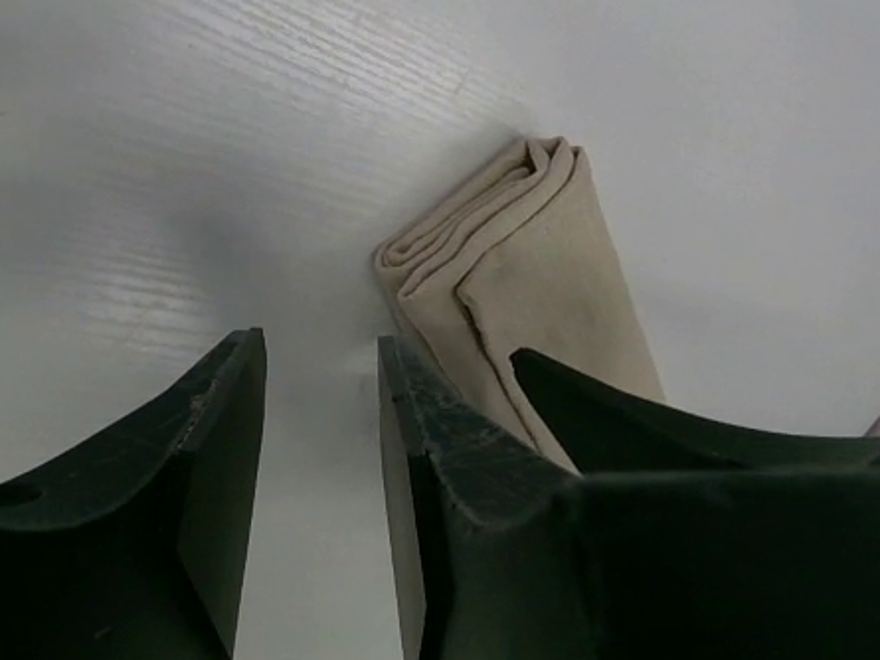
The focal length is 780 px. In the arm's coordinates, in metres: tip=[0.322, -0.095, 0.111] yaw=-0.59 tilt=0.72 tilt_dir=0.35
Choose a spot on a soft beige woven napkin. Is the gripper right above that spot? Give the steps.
Soft beige woven napkin: pixel (509, 265)
Where the gripper would land: (179, 223)
Offset right in the picture ≈ 0.112 m
Offset up in the picture ≈ -0.026 m
Picture right, in the arm's axes = (cos(yaw), sin(yaw)) = (cos(-0.59), sin(-0.59)) = (0.831, -0.556)
Picture up, in the arm's axes = (-sin(yaw), cos(yaw)) = (0.556, 0.831)
Move = offset right × picture right + offset up × picture up = 0.112 × (0.831, -0.556) + (-0.026) × (0.556, 0.831) = (0.079, -0.084) m
Goal = tip + move = (0.322, -0.095) + (0.079, -0.084) = (0.401, -0.179) m
Length of the move = √(0.079² + (-0.084)²) = 0.115 m
Lined up (within 0.02 m)? 0.115 ≥ 0.02, so no
